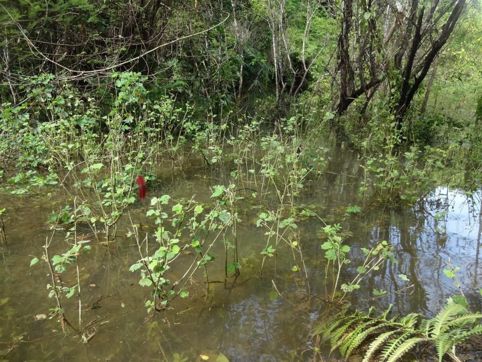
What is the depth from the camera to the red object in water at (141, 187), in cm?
378.7
